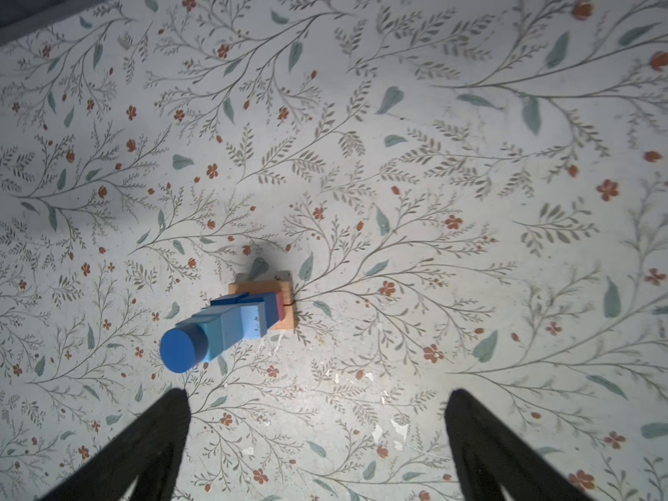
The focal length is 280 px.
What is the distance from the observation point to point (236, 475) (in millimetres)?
348

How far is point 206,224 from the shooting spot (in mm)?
339

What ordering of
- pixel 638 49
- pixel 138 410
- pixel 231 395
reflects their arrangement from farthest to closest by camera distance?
pixel 138 410 → pixel 231 395 → pixel 638 49

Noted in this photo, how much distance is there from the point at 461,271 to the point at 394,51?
0.727 feet

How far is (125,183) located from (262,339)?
0.877 feet

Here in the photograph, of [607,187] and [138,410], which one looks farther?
[138,410]

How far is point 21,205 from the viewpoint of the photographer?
396 mm

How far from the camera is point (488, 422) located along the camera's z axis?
0.080 meters

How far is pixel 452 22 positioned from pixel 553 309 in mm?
275

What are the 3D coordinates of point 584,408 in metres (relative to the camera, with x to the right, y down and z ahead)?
(0.229, 0.136, 0.274)

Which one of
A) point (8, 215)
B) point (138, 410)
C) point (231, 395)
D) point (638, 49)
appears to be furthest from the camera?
point (8, 215)

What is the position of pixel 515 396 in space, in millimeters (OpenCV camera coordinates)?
(174, 132, 285)

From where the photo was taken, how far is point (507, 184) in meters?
0.277

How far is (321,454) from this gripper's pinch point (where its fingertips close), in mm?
286

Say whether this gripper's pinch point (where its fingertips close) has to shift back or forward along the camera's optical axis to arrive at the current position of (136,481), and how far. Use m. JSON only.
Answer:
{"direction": "back", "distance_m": 0.025}

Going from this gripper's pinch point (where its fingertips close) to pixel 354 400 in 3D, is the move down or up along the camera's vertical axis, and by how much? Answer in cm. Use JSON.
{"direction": "down", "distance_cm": 10.6}

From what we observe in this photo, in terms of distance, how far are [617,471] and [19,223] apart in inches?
30.54

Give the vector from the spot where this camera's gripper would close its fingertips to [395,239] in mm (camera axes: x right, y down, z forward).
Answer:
(70, -60, 203)

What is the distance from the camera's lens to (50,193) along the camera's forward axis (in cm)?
38.4

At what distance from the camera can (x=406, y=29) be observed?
286 millimetres

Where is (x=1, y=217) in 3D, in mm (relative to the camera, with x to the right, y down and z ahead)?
(-518, -49, 406)

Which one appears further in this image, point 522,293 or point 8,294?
point 8,294

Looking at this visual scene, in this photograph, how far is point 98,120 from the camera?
36.2 centimetres

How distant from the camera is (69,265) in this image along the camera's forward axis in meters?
0.384

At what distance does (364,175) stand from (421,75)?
108 millimetres

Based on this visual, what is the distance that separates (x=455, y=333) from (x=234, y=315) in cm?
21.7

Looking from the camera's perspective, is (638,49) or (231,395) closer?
(638,49)
